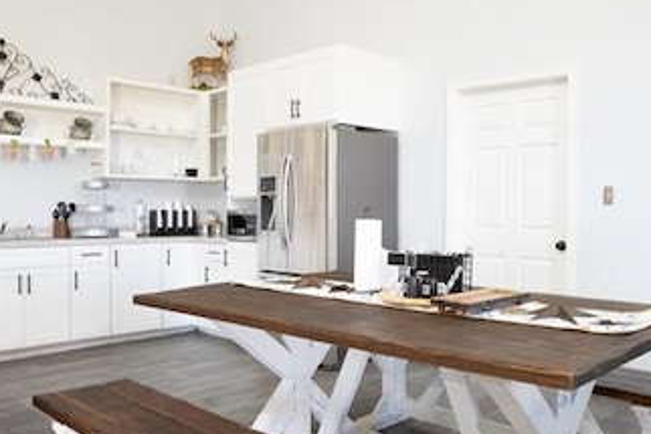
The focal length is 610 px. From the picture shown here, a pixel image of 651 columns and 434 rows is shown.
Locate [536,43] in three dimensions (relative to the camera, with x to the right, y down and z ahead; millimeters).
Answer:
(1385, -1142, 3787)

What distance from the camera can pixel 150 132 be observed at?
20.0 feet

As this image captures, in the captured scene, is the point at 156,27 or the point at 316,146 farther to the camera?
the point at 156,27

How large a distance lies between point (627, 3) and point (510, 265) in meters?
1.84

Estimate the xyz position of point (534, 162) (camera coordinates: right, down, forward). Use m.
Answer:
(1.41, -0.37, 3.90)

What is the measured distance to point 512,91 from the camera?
13.2 feet

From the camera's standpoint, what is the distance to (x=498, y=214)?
13.6 feet

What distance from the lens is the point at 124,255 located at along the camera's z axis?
18.1ft

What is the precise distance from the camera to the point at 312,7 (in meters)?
5.62

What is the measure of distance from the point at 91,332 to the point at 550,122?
3.91m

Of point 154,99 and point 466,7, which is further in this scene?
point 154,99

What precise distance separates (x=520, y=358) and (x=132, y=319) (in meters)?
4.62

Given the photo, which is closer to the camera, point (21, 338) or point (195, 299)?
point (195, 299)

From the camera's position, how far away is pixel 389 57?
4.80 m

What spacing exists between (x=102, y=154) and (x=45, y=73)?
0.80 meters

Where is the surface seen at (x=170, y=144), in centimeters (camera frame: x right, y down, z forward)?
(-146, -72, 642)

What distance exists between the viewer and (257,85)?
5.46 metres

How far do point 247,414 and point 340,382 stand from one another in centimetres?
121

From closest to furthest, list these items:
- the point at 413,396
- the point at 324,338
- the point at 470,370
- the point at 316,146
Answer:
the point at 470,370, the point at 324,338, the point at 413,396, the point at 316,146

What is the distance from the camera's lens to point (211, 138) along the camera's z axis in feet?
20.8

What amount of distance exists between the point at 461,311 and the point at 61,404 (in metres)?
1.42

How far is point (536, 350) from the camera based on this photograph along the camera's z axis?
1.45 meters

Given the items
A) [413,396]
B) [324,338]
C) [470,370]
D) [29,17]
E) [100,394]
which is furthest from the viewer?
[29,17]
